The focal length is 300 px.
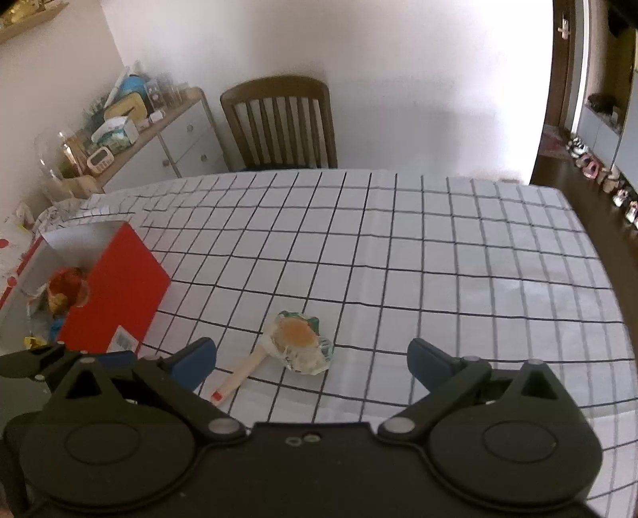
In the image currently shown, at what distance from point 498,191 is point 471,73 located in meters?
0.66

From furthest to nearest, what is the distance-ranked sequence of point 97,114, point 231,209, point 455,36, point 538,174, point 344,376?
point 538,174
point 97,114
point 455,36
point 231,209
point 344,376

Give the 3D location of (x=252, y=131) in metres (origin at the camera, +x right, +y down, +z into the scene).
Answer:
(-0.228, -0.525, 1.002)

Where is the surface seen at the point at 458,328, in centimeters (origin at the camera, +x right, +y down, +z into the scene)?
(13.0, 5.0, 24.0)

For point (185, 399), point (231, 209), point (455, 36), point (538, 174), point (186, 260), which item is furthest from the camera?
point (538, 174)

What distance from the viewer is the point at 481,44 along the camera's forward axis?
58.2 cm

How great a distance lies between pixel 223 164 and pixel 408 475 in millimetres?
1226

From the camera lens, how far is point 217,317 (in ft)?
0.97

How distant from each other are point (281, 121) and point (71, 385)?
3.456 feet

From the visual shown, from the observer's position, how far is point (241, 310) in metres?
0.30

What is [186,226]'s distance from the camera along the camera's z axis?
410 millimetres

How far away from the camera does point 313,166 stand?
1013 mm

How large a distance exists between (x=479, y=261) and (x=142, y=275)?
14.47 inches

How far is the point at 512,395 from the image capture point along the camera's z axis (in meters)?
0.06

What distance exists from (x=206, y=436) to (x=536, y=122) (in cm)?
117.1

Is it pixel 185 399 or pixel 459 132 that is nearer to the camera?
pixel 185 399

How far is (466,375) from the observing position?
7.4 cm

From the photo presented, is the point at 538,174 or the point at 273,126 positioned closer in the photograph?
the point at 273,126

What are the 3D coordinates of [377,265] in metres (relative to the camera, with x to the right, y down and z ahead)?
(0.066, -0.007, 0.302)

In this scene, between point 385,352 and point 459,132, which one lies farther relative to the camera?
point 459,132

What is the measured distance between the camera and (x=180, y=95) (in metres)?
0.87

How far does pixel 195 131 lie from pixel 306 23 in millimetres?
536

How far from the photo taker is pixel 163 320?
30.7 cm
